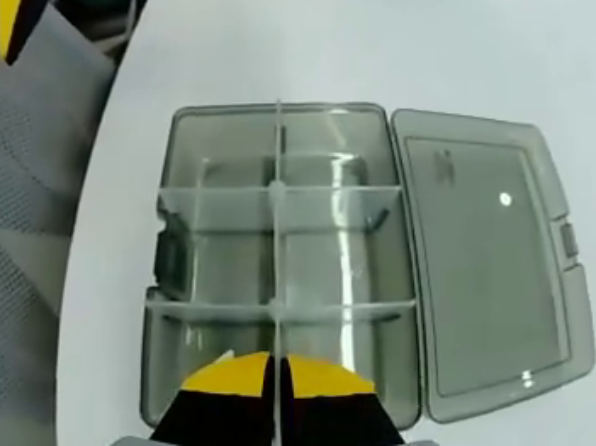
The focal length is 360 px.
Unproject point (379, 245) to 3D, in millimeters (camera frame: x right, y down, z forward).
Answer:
(44, 12, 190)

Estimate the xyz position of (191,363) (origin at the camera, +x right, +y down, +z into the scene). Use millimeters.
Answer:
(-55, 75, 173)

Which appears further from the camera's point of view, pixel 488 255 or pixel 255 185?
pixel 255 185

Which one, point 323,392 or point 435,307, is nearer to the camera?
point 323,392

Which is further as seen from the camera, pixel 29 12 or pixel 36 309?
pixel 36 309

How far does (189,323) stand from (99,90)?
7.98 inches

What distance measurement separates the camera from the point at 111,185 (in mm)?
213

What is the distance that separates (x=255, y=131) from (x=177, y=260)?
0.272 ft

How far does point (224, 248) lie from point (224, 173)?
0.047 metres

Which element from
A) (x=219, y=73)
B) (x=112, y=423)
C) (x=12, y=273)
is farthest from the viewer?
(x=219, y=73)

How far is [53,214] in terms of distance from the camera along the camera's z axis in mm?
219

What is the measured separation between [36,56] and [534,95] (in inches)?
15.94

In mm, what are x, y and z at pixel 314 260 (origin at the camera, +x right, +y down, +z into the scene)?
(9, 20, 196)

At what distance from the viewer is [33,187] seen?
0.677 ft

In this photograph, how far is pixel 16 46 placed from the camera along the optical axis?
10.3 cm

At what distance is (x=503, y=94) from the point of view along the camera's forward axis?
249 mm

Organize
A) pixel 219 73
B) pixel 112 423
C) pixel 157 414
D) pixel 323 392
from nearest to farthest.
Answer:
pixel 323 392, pixel 157 414, pixel 112 423, pixel 219 73

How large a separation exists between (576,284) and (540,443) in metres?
0.100

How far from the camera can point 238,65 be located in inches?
9.98

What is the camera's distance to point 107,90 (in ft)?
0.833

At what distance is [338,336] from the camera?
7.11 inches

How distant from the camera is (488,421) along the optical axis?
0.527 ft

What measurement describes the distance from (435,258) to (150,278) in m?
0.154
